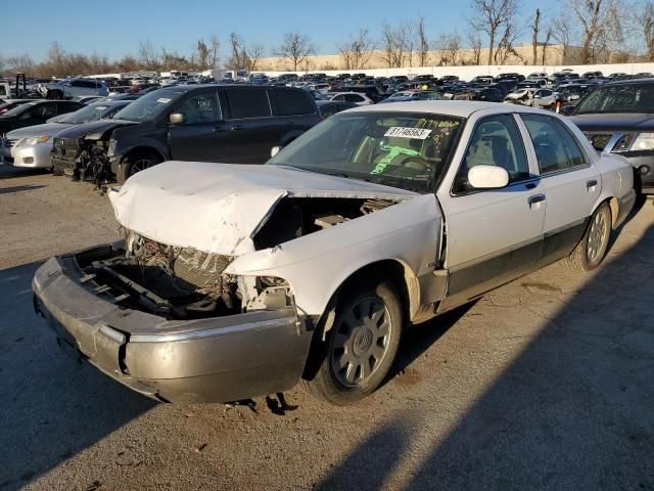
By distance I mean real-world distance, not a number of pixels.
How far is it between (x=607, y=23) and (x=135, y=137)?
70.7 m

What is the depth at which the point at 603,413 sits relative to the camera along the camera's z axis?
3.09 m

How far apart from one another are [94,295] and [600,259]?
485 cm

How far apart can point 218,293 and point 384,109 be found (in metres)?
2.17

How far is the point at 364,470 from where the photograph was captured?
264 cm

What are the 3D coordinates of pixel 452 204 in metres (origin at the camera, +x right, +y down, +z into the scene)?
(0.81, -0.27, 3.52)

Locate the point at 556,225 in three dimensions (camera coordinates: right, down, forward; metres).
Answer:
(1.90, -0.16, 4.47)

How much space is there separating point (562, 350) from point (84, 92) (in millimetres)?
32517

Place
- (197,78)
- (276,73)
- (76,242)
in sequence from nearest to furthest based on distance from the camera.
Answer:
(76,242) < (197,78) < (276,73)

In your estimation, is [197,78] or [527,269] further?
[197,78]

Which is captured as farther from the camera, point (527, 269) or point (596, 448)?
point (527, 269)

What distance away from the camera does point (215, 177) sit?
131 inches

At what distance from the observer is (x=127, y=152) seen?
8844 mm

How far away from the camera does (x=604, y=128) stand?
316 inches

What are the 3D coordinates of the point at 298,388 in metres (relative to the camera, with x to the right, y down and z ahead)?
(-0.17, 0.89, 3.37)

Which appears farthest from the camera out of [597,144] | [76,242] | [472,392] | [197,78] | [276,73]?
[276,73]

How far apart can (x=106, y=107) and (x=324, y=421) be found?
1102cm

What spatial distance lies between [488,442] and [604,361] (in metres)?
1.37

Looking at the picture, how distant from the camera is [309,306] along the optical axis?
272cm

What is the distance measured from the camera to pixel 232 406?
3176 millimetres

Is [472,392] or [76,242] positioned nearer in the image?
[472,392]

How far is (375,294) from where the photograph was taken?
125 inches

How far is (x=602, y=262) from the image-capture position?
5.73 metres
